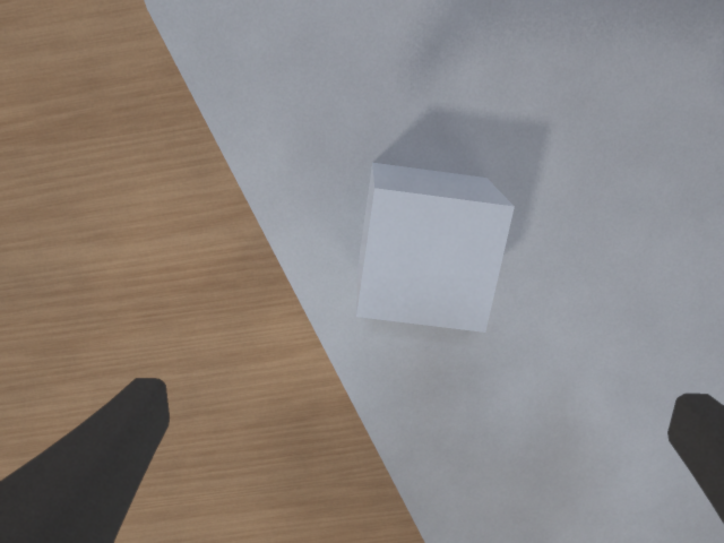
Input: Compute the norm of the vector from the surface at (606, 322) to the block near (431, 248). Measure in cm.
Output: Approx. 9.4 centimeters
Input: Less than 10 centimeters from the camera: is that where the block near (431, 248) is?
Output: No
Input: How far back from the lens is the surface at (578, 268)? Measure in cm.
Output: Approx. 22.1 centimeters
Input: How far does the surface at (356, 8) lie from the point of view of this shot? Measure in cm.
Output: Approx. 19.0 centimeters
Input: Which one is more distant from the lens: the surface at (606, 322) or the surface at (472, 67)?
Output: The surface at (606, 322)
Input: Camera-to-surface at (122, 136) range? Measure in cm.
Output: Approx. 20.4 centimeters
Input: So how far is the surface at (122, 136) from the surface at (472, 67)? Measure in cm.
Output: Approx. 12.0 centimeters
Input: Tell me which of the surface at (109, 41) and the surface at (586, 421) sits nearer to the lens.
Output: The surface at (109, 41)
